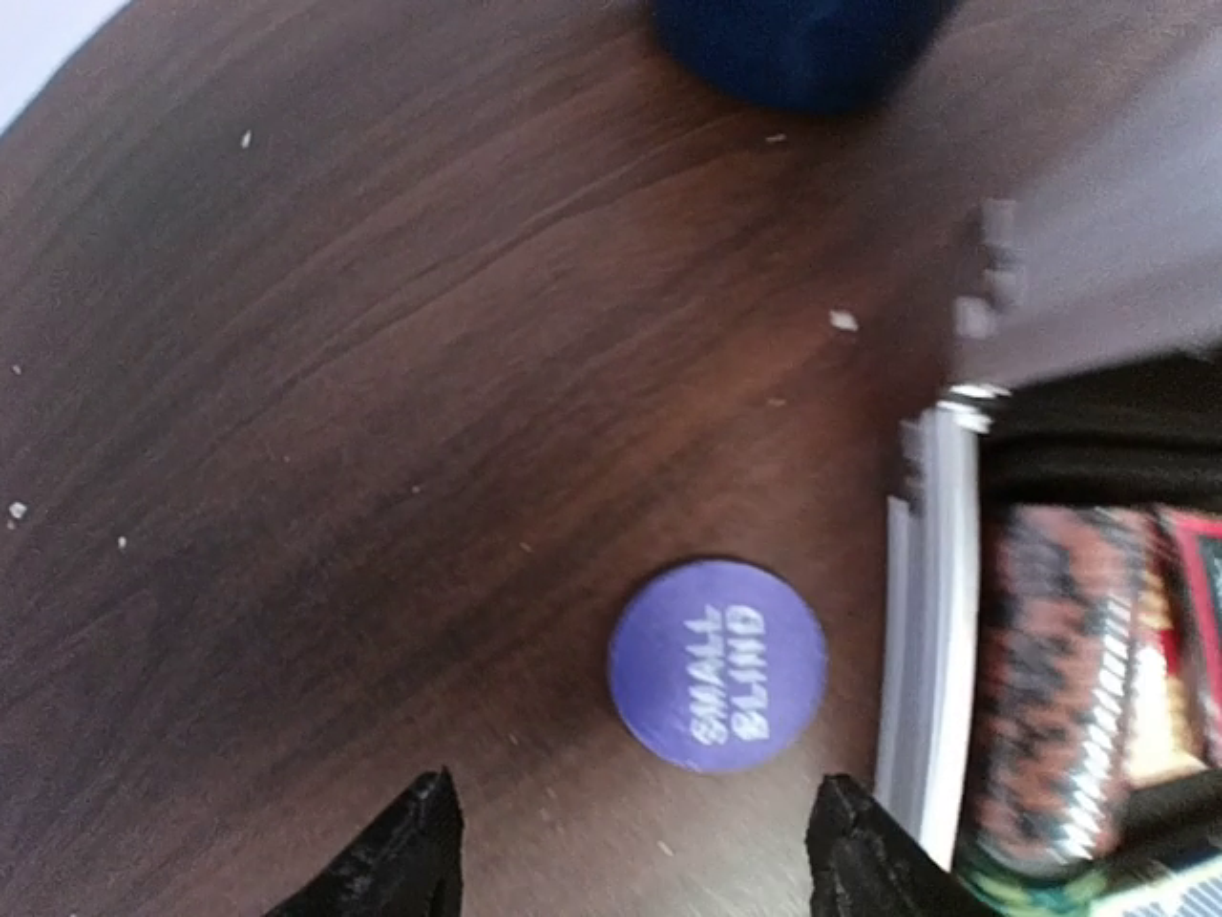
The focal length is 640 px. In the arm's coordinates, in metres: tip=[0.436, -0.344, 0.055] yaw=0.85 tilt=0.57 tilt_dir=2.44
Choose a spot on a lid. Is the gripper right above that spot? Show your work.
Lid: at (1104, 249)
Where the gripper would land: (635, 745)
Gap right in the image ≈ 0.062 m
Gap up in the image ≈ 0.079 m
Image right, in the arm's axes = (cos(yaw), sin(yaw)) = (cos(0.85), sin(0.85)) = (0.660, 0.751)
Image up, in the arm's axes = (-sin(yaw), cos(yaw)) = (-0.751, 0.660)
Move = gap right × image right + gap up × image up = 0.062 × (0.660, 0.751) + 0.079 × (-0.751, 0.660) = (-0.018, 0.099) m
Target = tip + move = (0.436, -0.344) + (-0.018, 0.099) = (0.418, -0.245) m
Length of the move = √((-0.018)² + 0.099²) = 0.101 m
Lined up (within 0.02 m)? 0.101 ≥ 0.02, so no
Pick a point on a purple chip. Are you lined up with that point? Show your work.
Purple chip: at (718, 654)
Where the gripper would land: (635, 745)
Gap right in the image ≈ 0.018 m
Gap up in the image ≈ 0.021 m
Image right, in the arm's axes = (cos(yaw), sin(yaw)) = (cos(0.85), sin(0.85)) = (0.660, 0.751)
Image up, in the arm's axes = (-sin(yaw), cos(yaw)) = (-0.751, 0.660)
Move = gap right × image right + gap up × image up = 0.018 × (0.660, 0.751) + 0.021 × (-0.751, 0.660) = (-0.004, 0.027) m
Target = tip + move = (0.436, -0.344) + (-0.004, 0.027) = (0.432, -0.317) m
Length of the move = √((-0.004)² + 0.027²) = 0.027 m
Lined up (within 0.02 m)? 0.027 ≥ 0.02, so no
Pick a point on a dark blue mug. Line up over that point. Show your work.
Dark blue mug: at (808, 56)
Where the gripper would land: (635, 745)
Gap right in the image ≈ 0.040 m
Gap up in the image ≈ 0.153 m
Image right, in the arm's axes = (cos(yaw), sin(yaw)) = (cos(0.85), sin(0.85)) = (0.660, 0.751)
Image up, in the arm's axes = (-sin(yaw), cos(yaw)) = (-0.751, 0.660)
Move = gap right × image right + gap up × image up = 0.040 × (0.660, 0.751) + 0.153 × (-0.751, 0.660) = (-0.089, 0.131) m
Target = tip + move = (0.436, -0.344) + (-0.089, 0.131) = (0.347, -0.213) m
Length of the move = √((-0.089)² + 0.131²) = 0.158 m
Lined up to begin with (within 0.02 m)? 0.158 ≥ 0.02, so no
